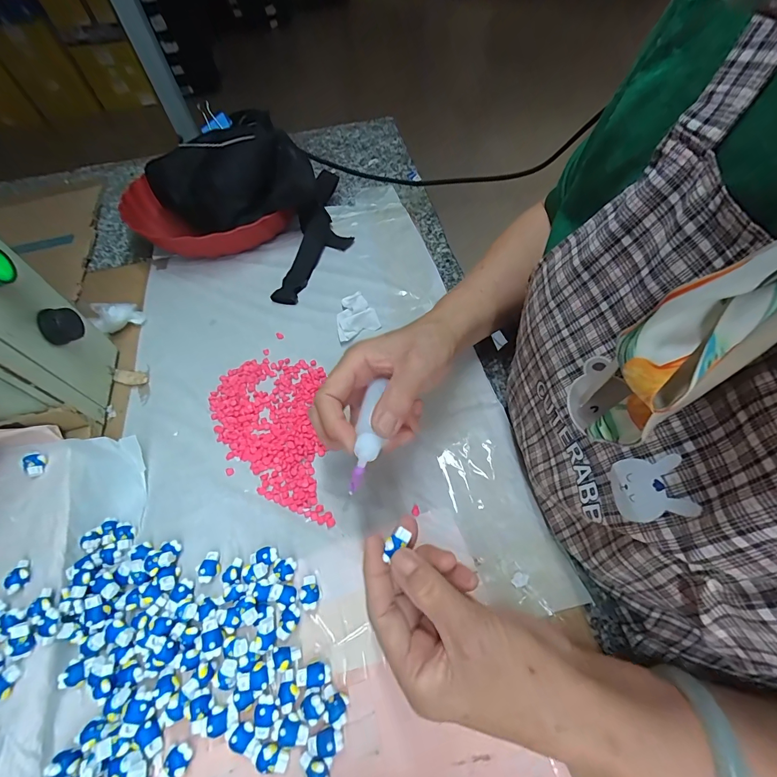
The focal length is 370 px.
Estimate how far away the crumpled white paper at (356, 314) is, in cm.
40.2
